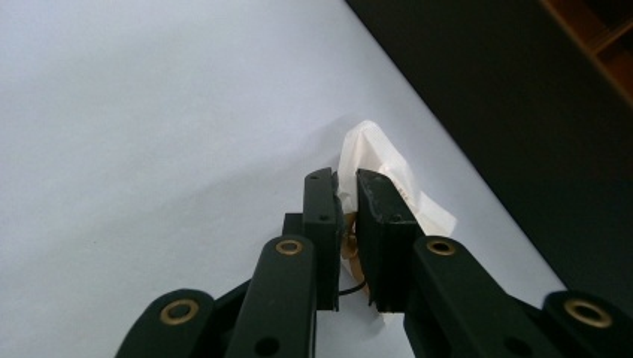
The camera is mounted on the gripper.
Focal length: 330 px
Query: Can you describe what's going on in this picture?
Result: A dark two-fingered gripper reaches in from the bottom of the view, over a pale, plain surface. Between and behind its fingertips is a crumpled white item with a bit of tan or brown showing. A dark area fills the upper right, with something reddish-brown in the corner.
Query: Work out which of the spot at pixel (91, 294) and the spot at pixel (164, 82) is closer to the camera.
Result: The spot at pixel (91, 294).
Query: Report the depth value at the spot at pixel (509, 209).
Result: About 13.8 cm.
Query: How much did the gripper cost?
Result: Can't tell from the photo.
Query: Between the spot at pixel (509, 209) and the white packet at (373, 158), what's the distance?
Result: About 7.1 cm.
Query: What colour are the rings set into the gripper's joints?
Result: They are a brassy gold colour.
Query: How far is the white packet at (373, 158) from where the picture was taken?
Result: About 11.3 cm.
